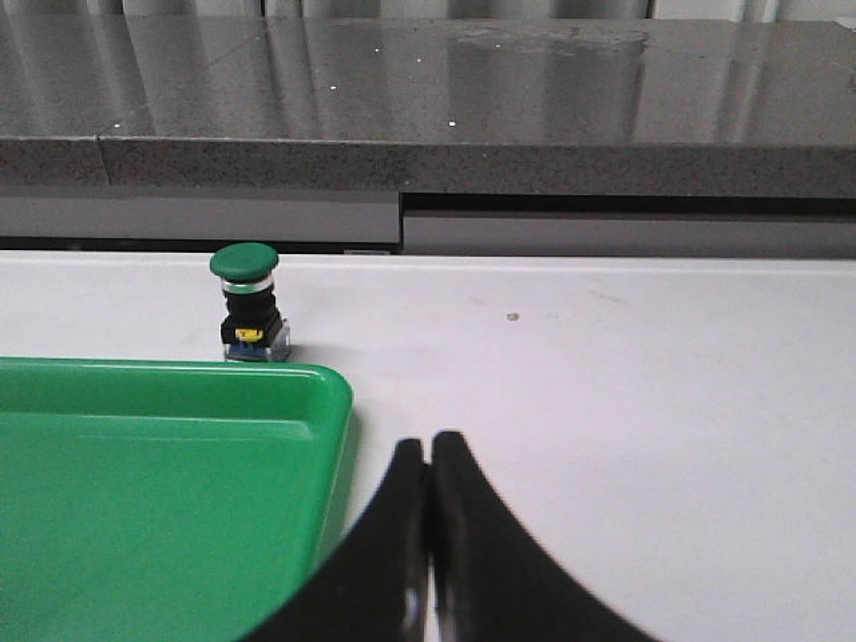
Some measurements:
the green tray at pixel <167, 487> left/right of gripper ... Left.
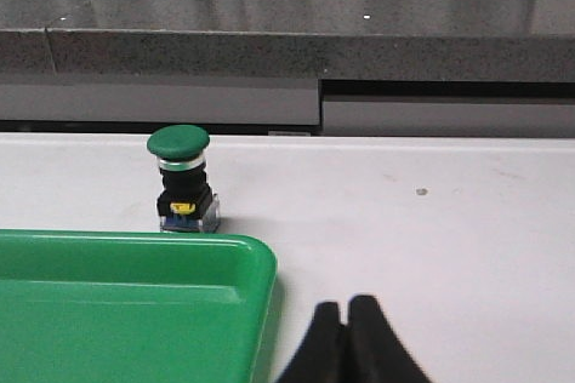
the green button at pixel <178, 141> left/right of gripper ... Left.
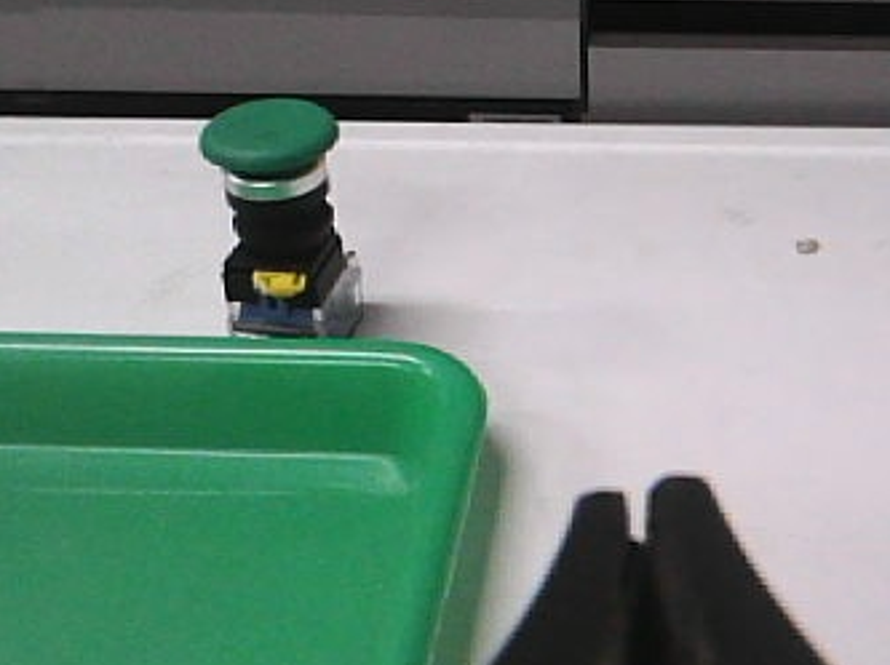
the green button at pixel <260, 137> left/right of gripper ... Left.
